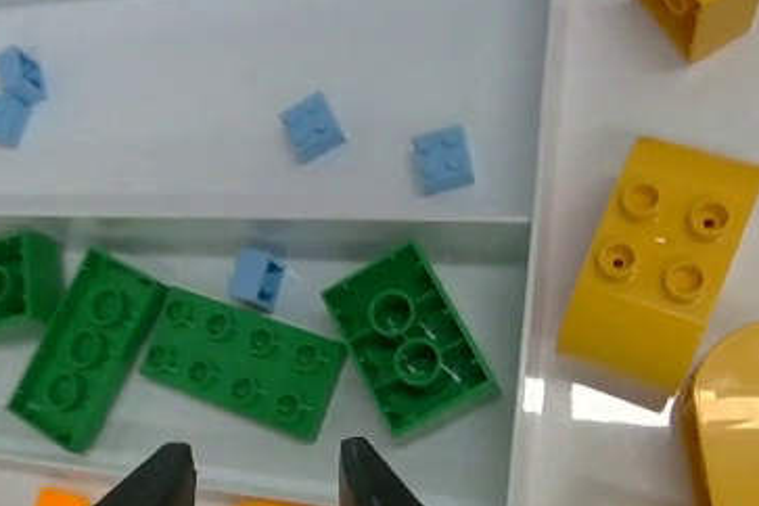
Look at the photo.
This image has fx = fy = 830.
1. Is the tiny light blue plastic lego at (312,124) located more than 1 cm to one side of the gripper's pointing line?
Yes
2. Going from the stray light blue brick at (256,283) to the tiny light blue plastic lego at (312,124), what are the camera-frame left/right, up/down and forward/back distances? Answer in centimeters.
Right 1.8 cm; up 5.2 cm; forward 1.0 cm
